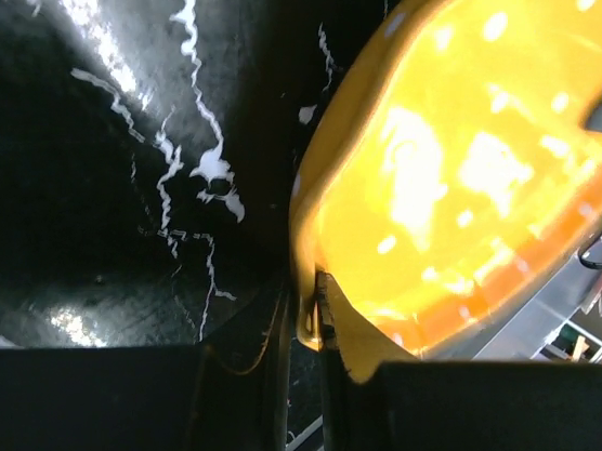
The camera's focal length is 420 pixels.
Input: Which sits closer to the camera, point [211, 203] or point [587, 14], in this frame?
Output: point [211, 203]
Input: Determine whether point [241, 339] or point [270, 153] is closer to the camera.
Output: point [241, 339]
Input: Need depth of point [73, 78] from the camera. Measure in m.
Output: 0.078
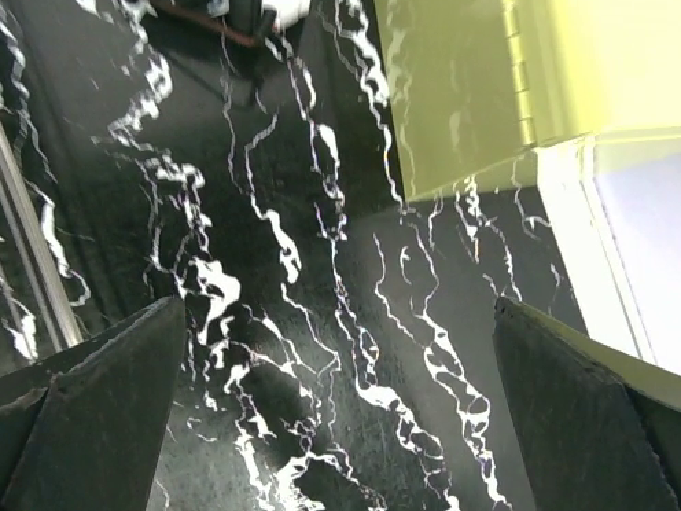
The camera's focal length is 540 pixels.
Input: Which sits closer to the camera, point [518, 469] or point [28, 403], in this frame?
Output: point [28, 403]
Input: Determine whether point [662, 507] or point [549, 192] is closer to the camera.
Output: point [662, 507]
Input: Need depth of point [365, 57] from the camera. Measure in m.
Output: 0.402
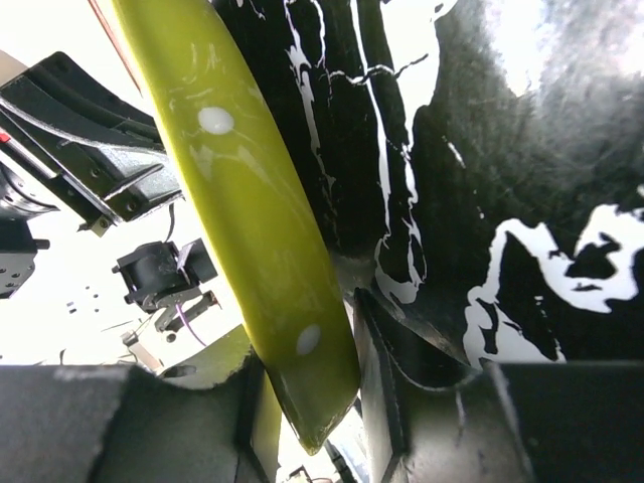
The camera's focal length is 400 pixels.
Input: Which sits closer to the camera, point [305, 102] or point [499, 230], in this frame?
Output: point [499, 230]
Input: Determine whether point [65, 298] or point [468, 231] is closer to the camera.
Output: point [468, 231]
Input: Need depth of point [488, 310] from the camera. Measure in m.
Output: 0.083
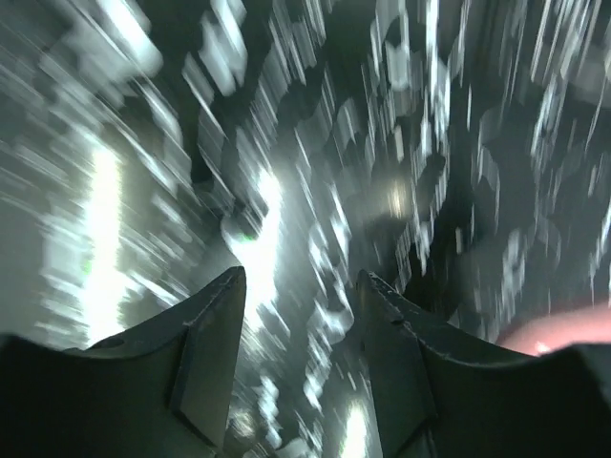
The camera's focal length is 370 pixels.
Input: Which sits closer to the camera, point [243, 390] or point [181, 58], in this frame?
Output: point [181, 58]
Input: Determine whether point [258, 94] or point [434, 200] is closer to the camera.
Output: point [258, 94]
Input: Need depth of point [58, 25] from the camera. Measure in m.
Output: 0.182
